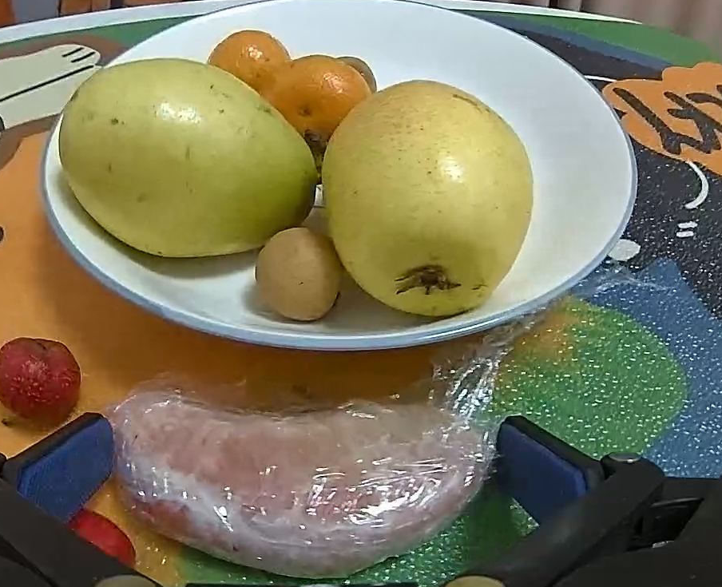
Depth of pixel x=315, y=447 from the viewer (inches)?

about 5.4 inches

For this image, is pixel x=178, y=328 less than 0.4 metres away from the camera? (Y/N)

Y

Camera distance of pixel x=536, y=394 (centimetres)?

about 17.3 centimetres

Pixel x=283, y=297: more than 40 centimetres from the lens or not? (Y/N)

N

